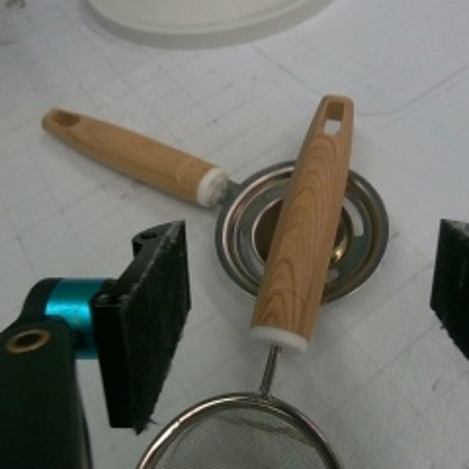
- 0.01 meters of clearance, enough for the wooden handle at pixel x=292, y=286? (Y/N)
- N
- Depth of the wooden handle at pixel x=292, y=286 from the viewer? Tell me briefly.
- 0.143 meters or so.
